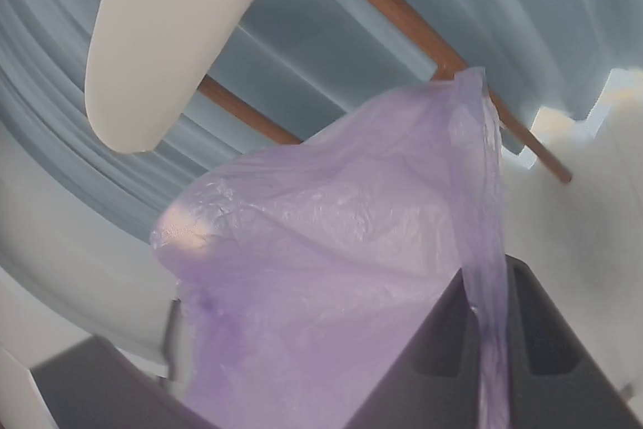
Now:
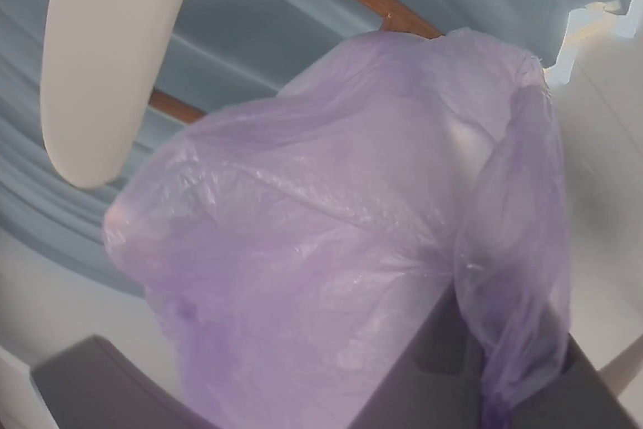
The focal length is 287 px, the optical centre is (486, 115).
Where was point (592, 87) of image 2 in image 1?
[617, 151]
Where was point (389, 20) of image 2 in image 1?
[443, 69]
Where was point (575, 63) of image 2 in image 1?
[604, 123]
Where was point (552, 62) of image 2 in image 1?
[583, 117]
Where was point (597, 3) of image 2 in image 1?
[639, 69]
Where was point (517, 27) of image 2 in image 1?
[558, 82]
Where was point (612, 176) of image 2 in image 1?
[616, 243]
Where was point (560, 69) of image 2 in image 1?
[589, 125]
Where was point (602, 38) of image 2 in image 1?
[637, 104]
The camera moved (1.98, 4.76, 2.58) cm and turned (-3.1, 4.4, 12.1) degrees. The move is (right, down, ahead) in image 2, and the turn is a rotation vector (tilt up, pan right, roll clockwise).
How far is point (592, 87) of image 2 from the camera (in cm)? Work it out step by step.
In image 1: (617, 151)
Lens distortion: too large to triangulate
Depth ≈ 56.2 cm
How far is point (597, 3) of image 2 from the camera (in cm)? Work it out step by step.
In image 1: (639, 69)
Lens distortion: too large to triangulate
Depth ≈ 55.3 cm
